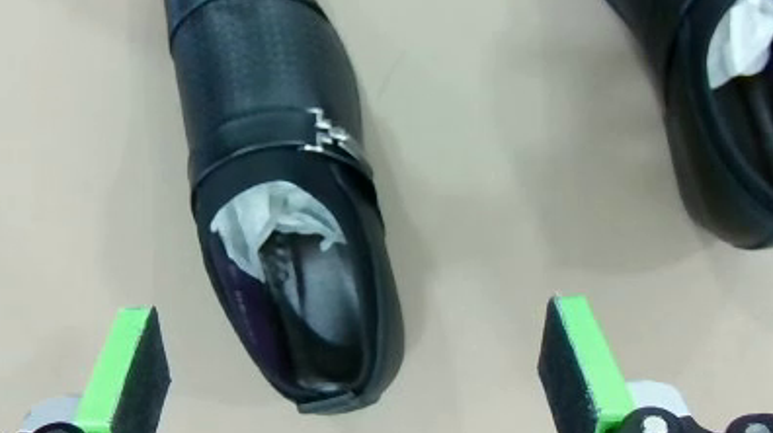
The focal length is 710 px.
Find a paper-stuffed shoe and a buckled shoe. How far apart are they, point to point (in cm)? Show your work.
Paper-stuffed shoe: pixel (695, 65), depth ≈ 28.1 cm
Buckled shoe: pixel (276, 162), depth ≈ 29.5 cm
Difference across the image ≈ 18.6 cm
Depth difference = 29.5 - 28.1 = 1.4 cm
Straight-line distance = √(difference across the image² + depth difference²) = √(18.6² + 1.4²) = 18.7 cm
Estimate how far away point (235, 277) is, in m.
0.31
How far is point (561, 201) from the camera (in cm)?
36.9
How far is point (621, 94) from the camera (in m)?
0.37
